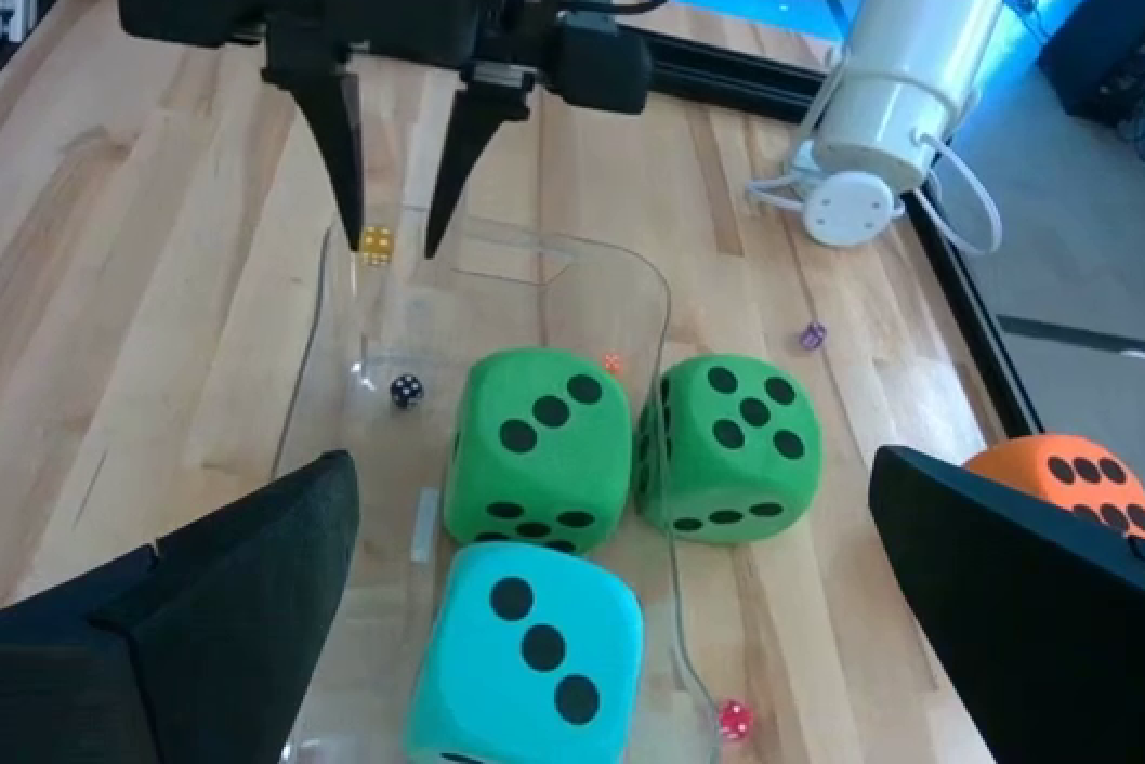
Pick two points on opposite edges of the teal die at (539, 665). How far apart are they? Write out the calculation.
Physical span ≈ 7.8 cm
Edges: (429, 646), (636, 682)
Span in pixels = √((636 - 429)² + (682 - 646)²) = 210 px
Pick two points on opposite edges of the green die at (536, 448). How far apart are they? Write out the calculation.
Physical span ≈ 7.8 cm
Edges: (456, 441), (630, 457)
Span in pixels = √((630 - 456)² + (457 - 441)²) = 175 px
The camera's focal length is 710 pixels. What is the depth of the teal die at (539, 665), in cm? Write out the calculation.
Depth = focal length · physical span / span in pixels = 710 · 7.8 / 210 = 26.4 cm
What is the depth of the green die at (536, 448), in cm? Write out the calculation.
Depth = focal length · physical span / span in pixels = 710 · 7.8 / 175 = 31.6 cm
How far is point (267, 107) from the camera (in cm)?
51.6
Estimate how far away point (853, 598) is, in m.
0.402
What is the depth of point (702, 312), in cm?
50.6
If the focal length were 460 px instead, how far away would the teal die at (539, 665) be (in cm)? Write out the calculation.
Depth = focal length · physical span / span in pixels = 460 · 7.8 / 210 = 17.1 cm
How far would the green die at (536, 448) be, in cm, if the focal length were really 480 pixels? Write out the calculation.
Depth = focal length · physical span / span in pixels = 480 · 7.8 / 175 = 21.4 cm
